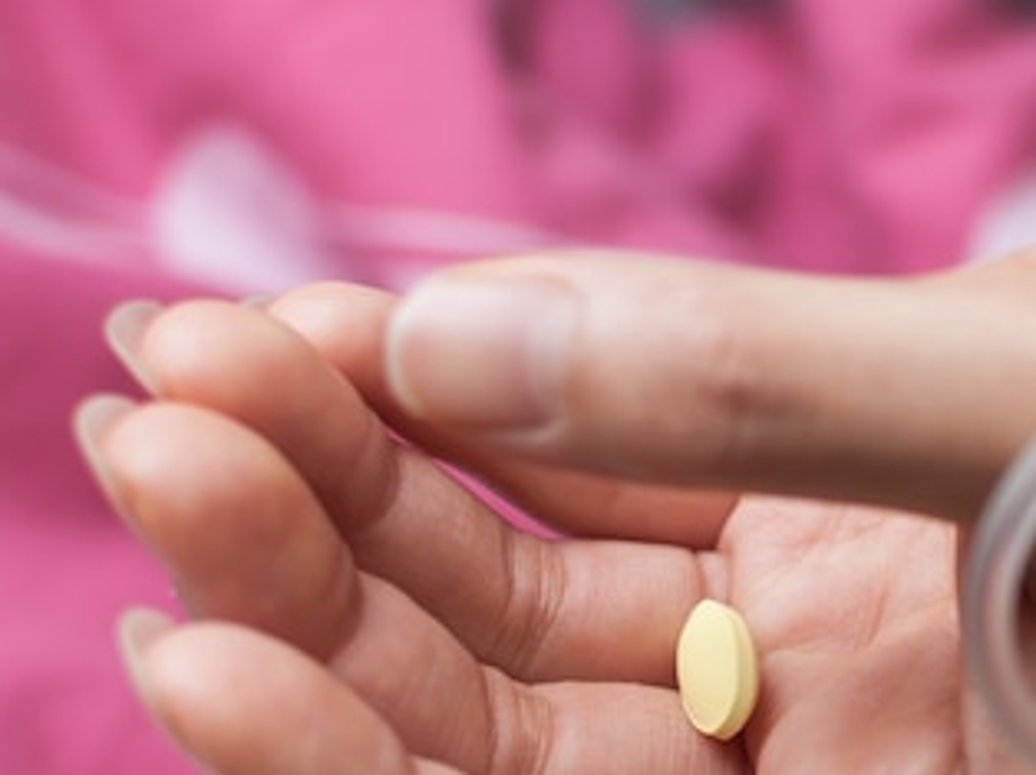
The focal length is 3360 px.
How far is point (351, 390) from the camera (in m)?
0.37
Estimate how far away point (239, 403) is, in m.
0.35
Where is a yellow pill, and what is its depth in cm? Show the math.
Pixel: (717, 671)
Edges: (711, 601), (724, 737)
Size in pixels = √((724 - 711)² + (737 - 601)²) = 137 px
True size ≈ 1.6 cm
Depth = focal length · true size / size in pixels = 3360 · 1.6 / 137 = 39.2 cm
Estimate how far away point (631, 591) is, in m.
0.41
